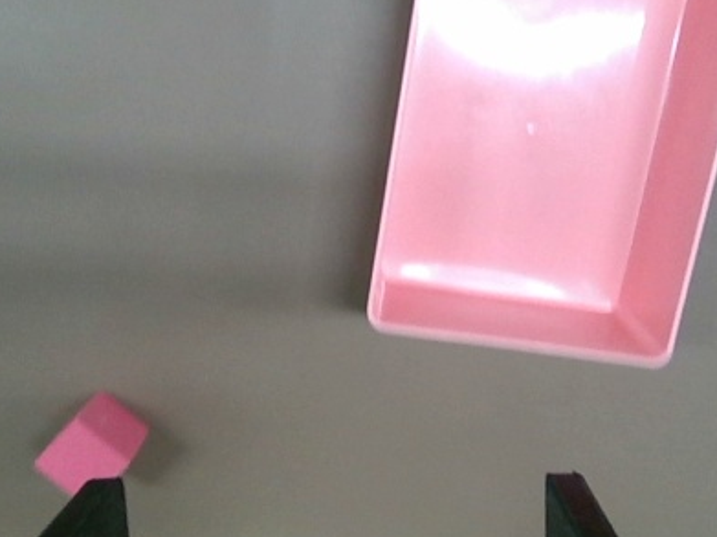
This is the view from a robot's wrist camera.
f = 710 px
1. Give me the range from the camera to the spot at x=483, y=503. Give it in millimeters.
703 mm.
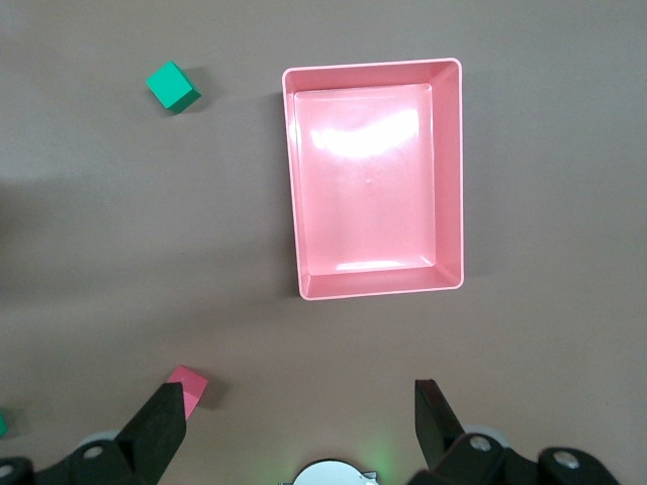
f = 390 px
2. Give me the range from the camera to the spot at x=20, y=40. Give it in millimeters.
585 mm.
